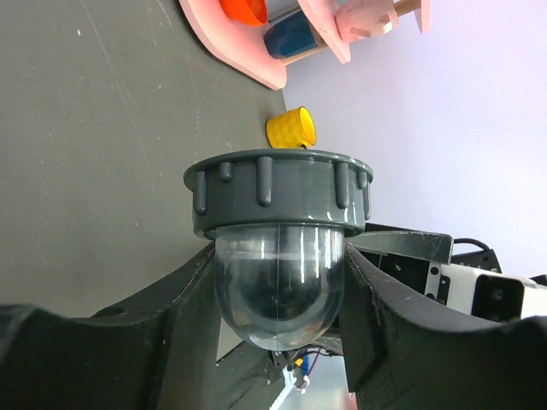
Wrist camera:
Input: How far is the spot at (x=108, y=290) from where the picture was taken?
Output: 32.0 cm
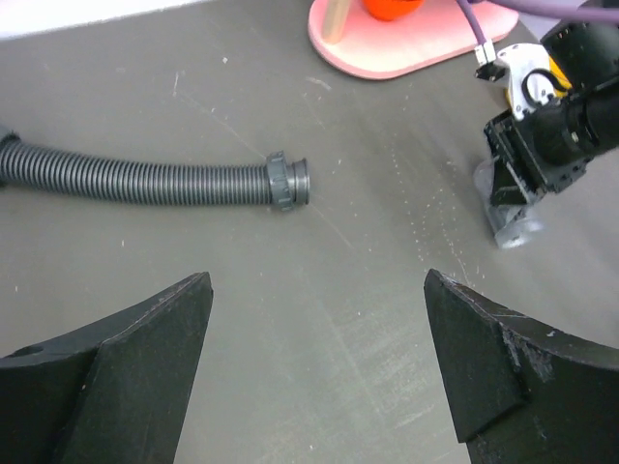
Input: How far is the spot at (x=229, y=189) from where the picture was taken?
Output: 41.7 cm
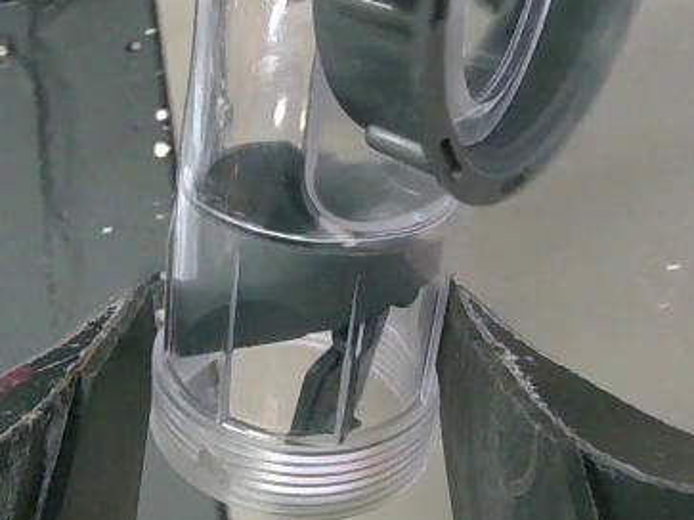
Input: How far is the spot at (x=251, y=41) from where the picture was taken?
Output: 10.9 cm
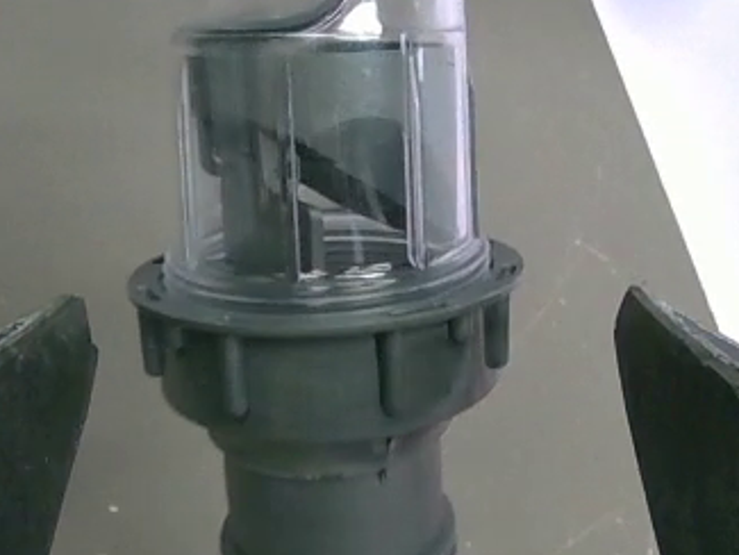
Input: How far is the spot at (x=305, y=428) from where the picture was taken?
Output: 13.5 cm
